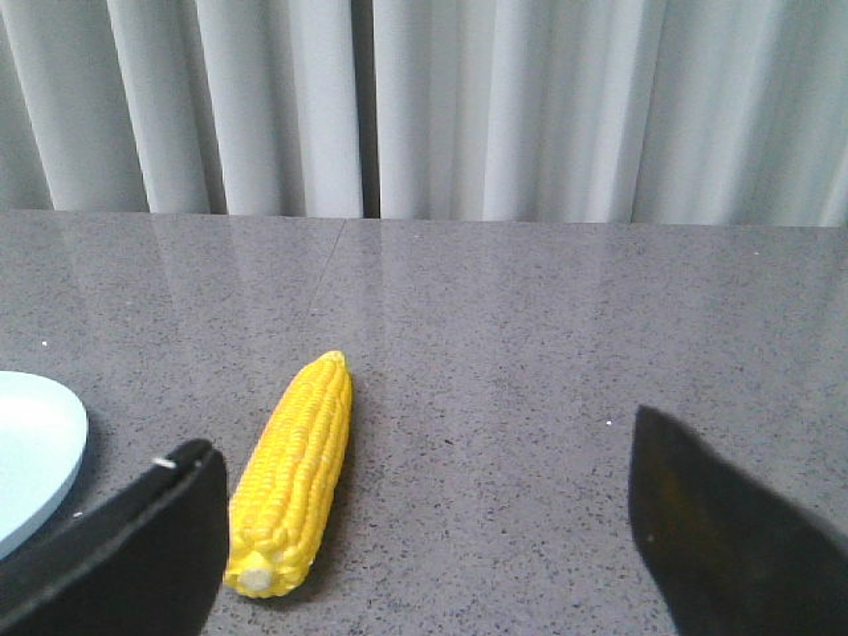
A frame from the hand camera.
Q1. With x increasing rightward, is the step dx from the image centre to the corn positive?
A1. no

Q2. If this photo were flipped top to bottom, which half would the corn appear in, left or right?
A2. left

